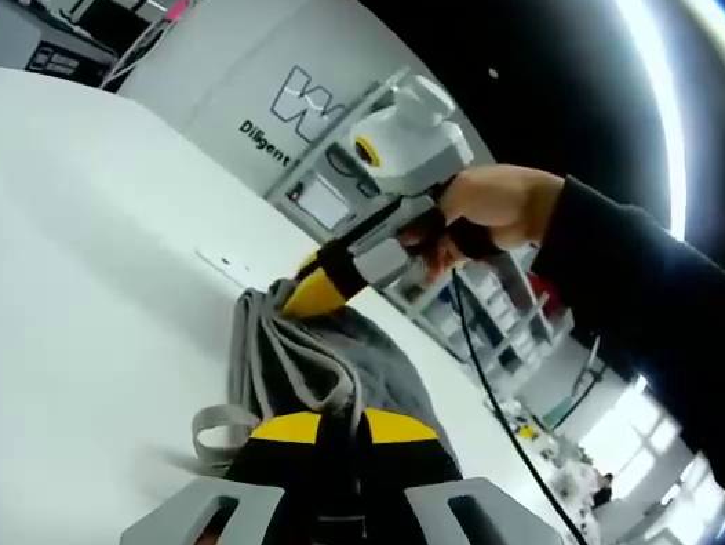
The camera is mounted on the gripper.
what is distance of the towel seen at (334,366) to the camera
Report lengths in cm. 14.0 centimetres
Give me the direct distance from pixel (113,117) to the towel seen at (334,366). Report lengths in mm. 561 millimetres
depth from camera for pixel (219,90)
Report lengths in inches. 73.7 inches
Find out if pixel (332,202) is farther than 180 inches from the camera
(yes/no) No
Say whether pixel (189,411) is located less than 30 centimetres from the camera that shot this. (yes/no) Yes
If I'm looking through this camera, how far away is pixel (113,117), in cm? 32.0 centimetres
